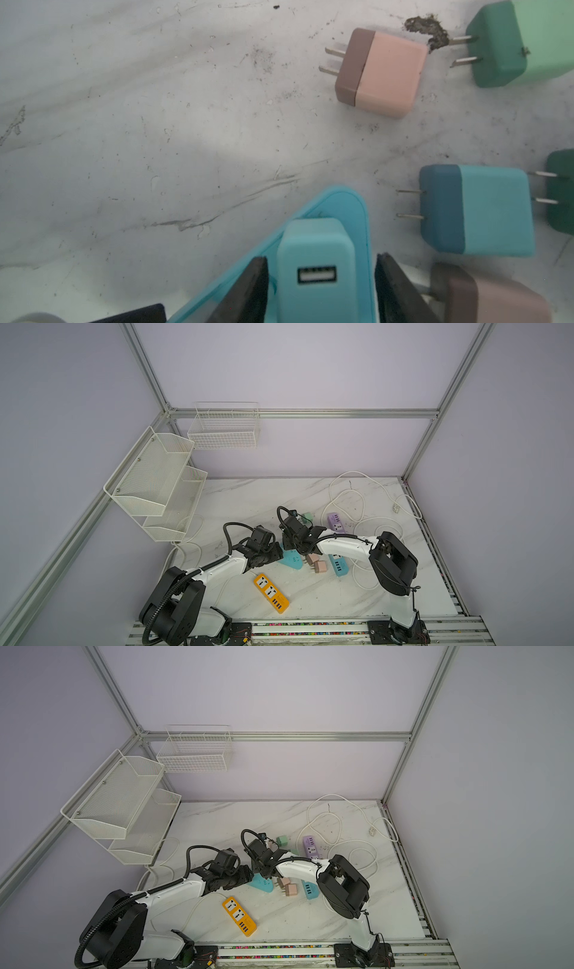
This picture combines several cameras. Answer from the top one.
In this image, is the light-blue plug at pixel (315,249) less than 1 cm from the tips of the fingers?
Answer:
No.
